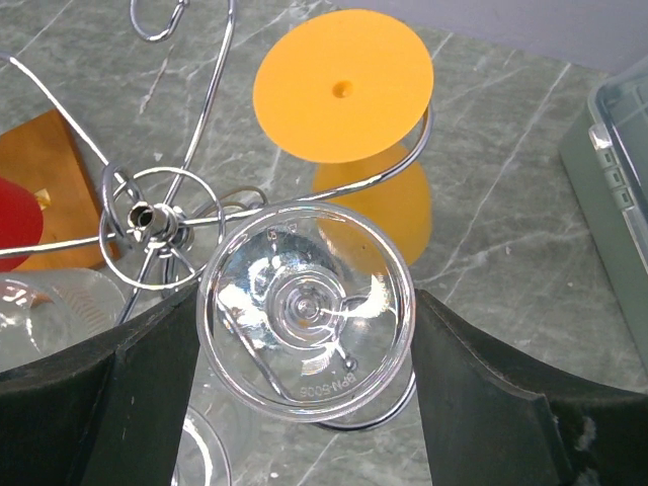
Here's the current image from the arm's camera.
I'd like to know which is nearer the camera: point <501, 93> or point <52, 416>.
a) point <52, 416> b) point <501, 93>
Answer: a
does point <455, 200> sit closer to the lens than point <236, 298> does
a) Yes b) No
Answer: b
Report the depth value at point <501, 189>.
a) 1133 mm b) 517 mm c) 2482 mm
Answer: b
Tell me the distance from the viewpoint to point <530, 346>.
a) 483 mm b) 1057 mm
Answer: a
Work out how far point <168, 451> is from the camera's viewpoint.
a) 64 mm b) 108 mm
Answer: b
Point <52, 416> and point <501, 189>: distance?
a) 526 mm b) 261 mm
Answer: a
